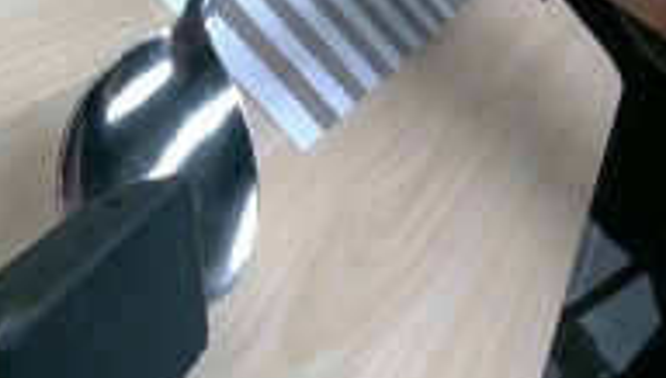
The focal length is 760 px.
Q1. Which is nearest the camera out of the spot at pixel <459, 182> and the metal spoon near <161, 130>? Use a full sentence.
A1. Of the spot at pixel <459, 182> and the metal spoon near <161, 130>, the shallower in depth is the metal spoon near <161, 130>.

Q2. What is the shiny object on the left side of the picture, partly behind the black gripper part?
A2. A metal spoon

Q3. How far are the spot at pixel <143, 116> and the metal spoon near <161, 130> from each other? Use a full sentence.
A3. The metal spoon near <161, 130> lies at a distance from the spot at pixel <143, 116> of about 0.3 centimeters.

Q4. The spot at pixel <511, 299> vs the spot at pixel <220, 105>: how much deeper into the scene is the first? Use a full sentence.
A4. Along the optical axis, the spot at pixel <511, 299> is offset behind the spot at pixel <220, 105> by 12.3 centimeters.

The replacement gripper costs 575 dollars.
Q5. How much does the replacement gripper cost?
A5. 575 dollars

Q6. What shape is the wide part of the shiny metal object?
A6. Oval

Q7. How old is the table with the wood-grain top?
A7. The photo can't show how old the table is.

